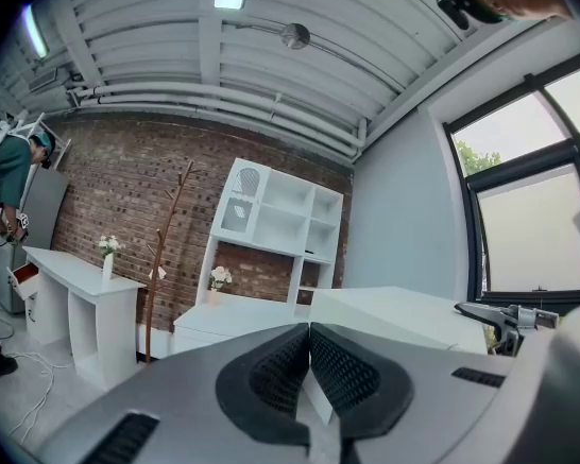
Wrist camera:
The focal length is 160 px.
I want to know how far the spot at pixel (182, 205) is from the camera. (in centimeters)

142.4 centimeters, roughly.

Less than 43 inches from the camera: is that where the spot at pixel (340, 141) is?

No

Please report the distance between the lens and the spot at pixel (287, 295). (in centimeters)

About 149.9 centimeters from the camera.

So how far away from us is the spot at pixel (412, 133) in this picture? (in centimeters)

Looks like 113.1 centimeters.

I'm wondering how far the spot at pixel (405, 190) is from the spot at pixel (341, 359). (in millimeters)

Roughly 1502 millimeters in a straight line.

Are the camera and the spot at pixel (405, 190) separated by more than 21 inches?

Yes

